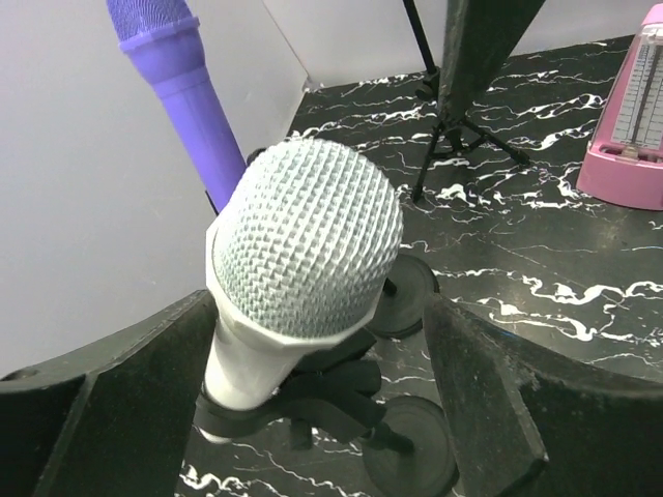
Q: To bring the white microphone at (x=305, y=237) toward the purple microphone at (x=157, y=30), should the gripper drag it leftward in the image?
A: yes
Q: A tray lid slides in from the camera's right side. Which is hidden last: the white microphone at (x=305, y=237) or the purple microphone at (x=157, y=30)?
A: the purple microphone
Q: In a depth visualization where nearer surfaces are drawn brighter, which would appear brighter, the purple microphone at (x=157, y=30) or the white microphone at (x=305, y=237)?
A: the white microphone
